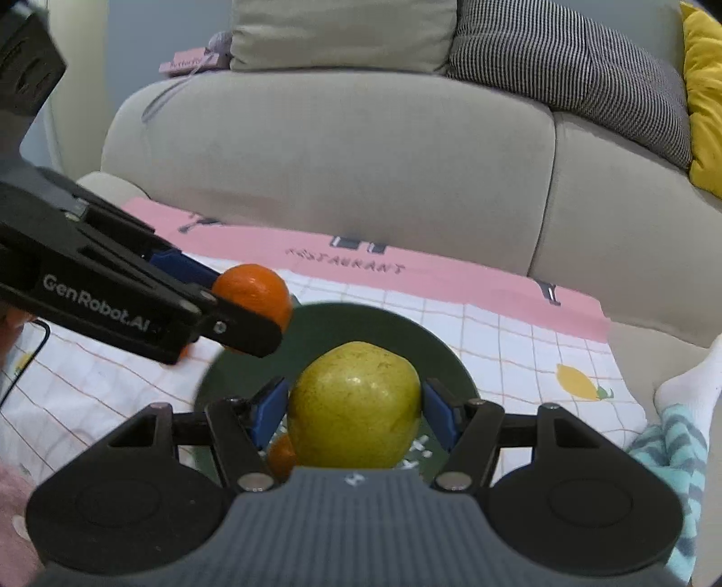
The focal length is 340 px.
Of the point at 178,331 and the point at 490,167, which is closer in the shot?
the point at 178,331

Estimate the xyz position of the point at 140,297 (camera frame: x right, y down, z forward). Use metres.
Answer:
(-0.057, -0.002, 0.076)

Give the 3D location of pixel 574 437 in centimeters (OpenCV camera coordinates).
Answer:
(5.4, 3.4, 6.8)

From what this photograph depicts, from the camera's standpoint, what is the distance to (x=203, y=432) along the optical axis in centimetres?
8.5

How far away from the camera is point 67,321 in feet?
0.20

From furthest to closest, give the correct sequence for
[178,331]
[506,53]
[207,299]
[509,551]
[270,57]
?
[270,57] → [506,53] → [207,299] → [178,331] → [509,551]

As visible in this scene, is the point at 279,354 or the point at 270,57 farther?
the point at 270,57

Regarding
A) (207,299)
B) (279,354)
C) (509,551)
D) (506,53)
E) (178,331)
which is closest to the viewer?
(509,551)

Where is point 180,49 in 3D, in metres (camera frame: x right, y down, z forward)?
(-0.453, -0.646, 0.587)

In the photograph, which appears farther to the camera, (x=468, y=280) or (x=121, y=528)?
(x=468, y=280)

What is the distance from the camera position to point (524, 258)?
0.48m

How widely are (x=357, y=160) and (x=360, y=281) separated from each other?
0.645ft

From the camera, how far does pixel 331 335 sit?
282 mm

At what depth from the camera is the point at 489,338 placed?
0.37m

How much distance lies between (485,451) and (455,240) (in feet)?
1.51

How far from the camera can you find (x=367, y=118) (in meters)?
0.47

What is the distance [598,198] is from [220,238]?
0.60 meters

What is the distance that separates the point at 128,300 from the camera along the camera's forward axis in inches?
2.90

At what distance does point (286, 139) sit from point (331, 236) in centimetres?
18.3

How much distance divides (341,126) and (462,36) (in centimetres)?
27.6

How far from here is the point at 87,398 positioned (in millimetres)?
264

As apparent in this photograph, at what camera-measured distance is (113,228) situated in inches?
4.95

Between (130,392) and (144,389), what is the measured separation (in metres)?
0.02
